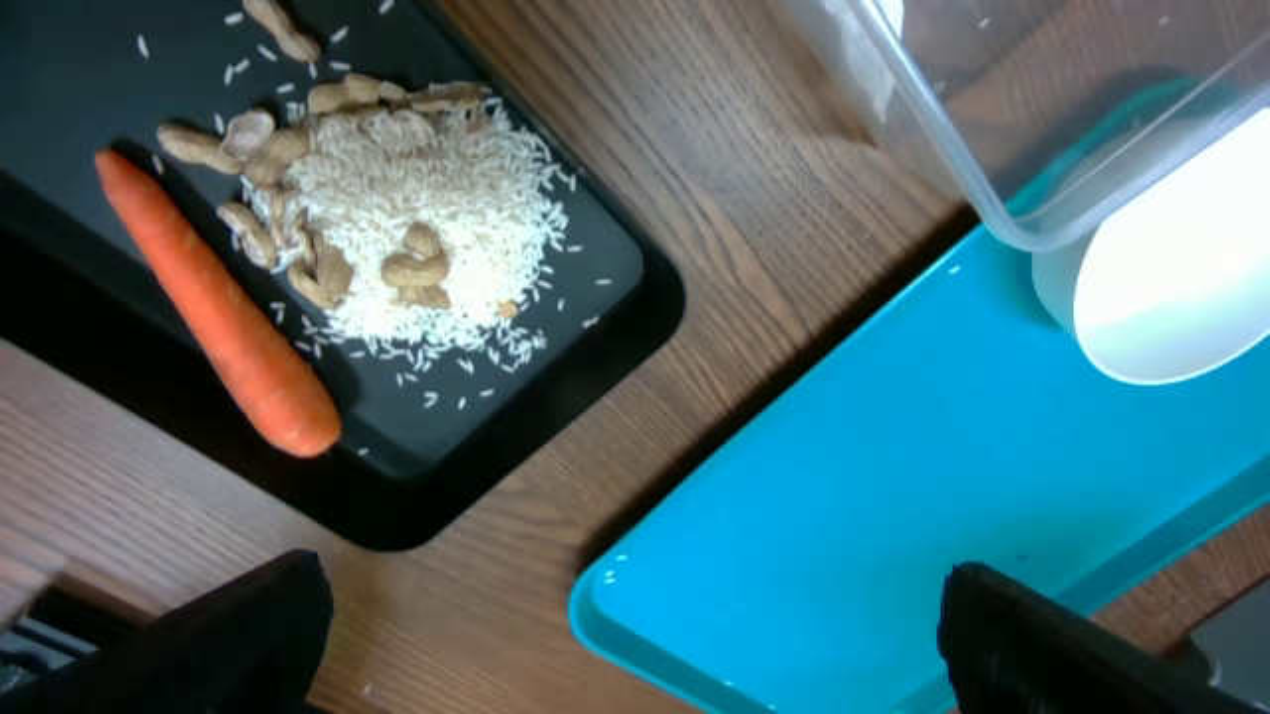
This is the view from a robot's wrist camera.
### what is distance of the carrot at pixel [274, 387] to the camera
I'd say 25.7 centimeters.

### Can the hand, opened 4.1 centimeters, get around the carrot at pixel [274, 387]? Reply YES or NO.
YES

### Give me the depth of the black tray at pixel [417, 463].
Somewhere near 31.7 centimeters.

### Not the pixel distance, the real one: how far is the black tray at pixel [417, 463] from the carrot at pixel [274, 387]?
Just about 8.1 centimeters.

